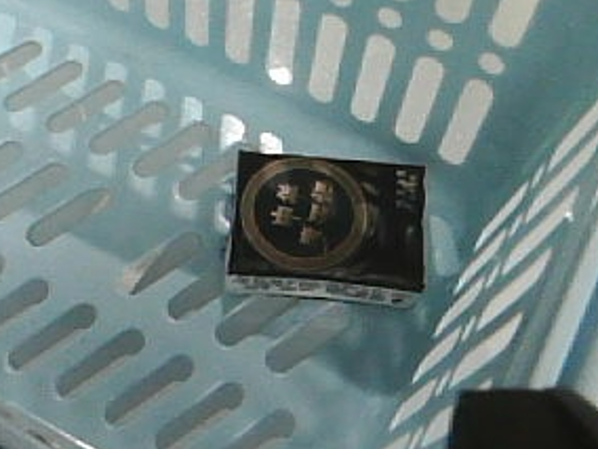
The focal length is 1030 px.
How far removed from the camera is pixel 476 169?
1.329ft

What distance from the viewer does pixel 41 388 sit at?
39.0 cm

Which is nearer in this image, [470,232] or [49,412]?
[49,412]

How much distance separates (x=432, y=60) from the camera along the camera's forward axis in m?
0.372

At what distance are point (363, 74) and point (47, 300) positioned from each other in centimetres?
15.1

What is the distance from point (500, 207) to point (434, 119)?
0.136 feet

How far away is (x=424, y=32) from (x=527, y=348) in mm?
162

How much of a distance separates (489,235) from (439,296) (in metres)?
0.042

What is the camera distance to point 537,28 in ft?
1.090

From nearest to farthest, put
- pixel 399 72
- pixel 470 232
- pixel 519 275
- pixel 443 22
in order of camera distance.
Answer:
pixel 519 275 → pixel 443 22 → pixel 399 72 → pixel 470 232

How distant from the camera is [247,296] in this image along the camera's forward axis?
410mm

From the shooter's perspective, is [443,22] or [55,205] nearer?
[443,22]

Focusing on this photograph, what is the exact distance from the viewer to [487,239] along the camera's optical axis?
1.254 ft

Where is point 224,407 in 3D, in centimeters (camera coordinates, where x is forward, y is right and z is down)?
(39.3, -2.8, 6.9)

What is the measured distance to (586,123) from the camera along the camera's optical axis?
0.995ft

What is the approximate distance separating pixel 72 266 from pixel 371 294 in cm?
11.9

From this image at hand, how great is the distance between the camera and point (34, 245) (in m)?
0.413

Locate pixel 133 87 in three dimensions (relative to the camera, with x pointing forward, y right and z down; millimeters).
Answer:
(445, -72, -60)

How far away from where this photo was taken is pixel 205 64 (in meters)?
0.441

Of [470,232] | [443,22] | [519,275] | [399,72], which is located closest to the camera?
[519,275]

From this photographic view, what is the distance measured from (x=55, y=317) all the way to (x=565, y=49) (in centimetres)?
21.1

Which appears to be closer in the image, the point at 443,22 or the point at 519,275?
the point at 519,275

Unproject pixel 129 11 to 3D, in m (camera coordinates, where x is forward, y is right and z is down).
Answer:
(0.434, -0.072, -0.091)
